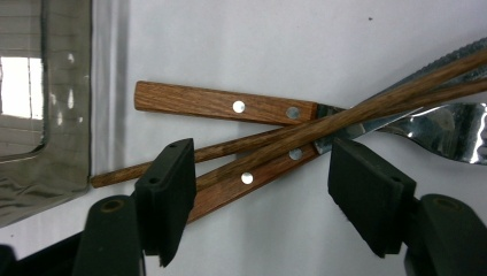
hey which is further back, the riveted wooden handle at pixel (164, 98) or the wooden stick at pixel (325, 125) riveted wooden handle
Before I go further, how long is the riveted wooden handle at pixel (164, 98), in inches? 3.8
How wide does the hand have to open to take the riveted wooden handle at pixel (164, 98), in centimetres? 1.4
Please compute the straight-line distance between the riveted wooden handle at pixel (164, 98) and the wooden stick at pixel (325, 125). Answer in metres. 0.085
